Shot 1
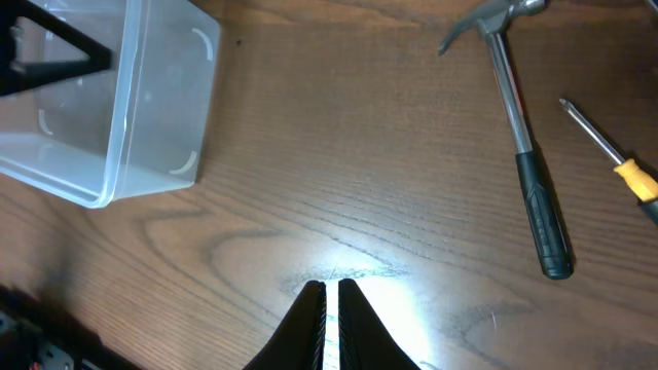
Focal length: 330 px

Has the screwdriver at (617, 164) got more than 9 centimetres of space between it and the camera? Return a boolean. True
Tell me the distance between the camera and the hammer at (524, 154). 21.1 centimetres.
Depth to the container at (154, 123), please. 26.1 centimetres.
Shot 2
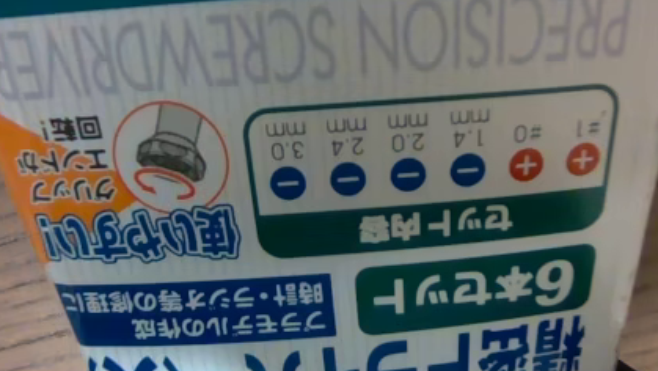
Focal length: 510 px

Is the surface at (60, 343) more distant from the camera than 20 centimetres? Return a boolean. False
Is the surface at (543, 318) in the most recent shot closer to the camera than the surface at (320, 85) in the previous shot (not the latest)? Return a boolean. True
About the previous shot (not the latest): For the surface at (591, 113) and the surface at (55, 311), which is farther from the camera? The surface at (55, 311).
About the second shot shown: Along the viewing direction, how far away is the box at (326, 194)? 5.5 centimetres.
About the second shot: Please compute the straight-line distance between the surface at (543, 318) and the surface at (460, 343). 1.1 centimetres.
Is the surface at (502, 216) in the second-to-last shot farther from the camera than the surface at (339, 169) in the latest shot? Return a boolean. True
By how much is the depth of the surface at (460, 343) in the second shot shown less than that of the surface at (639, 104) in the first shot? 13.2 centimetres.
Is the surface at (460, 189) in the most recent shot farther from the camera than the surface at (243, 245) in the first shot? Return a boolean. False
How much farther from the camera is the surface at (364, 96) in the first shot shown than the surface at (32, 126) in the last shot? 20.6 centimetres.
